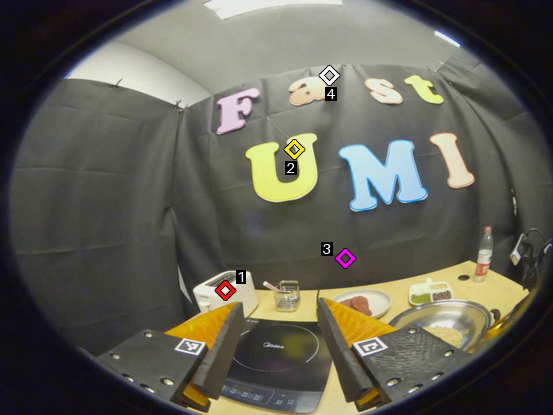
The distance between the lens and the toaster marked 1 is 49 cm.
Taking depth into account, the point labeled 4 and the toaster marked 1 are 128 cm apart.
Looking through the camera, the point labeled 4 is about 77 cm away.
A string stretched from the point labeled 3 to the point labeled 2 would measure 61 cm.
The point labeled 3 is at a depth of 74 cm.
